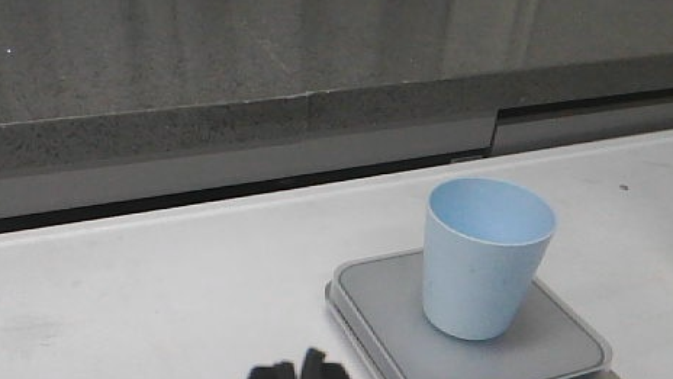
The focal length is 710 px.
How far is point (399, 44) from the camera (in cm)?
73.2
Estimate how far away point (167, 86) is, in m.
0.607
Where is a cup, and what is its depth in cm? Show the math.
Location: (489, 227)
Opposite edges: (477, 339), (495, 180)
Size in the image = √((495 − 477)² + (339 − 180)²) = 160 px
True size ≈ 10.1 cm
Depth = focal length × true size ÷ size in the image = 710 × 10.1 ÷ 160 = 44.8 cm
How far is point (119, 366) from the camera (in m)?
0.466
